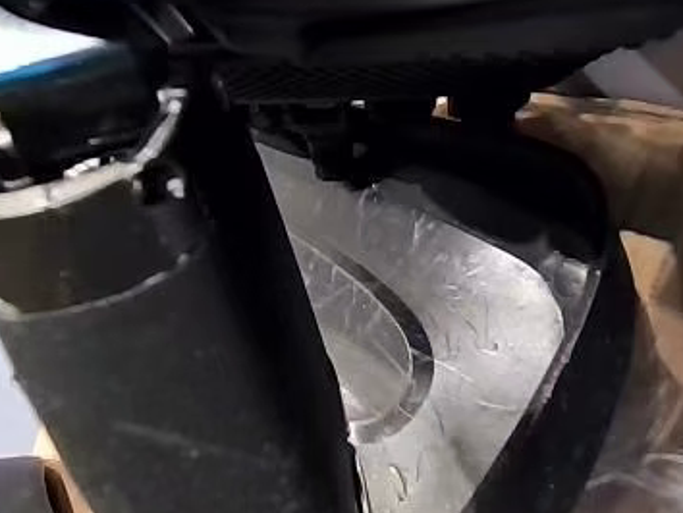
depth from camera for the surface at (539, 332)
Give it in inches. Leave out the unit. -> 4.3
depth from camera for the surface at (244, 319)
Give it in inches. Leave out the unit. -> 2.5
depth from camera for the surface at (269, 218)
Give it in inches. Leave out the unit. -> 2.7
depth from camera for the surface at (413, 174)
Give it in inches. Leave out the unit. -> 5.4
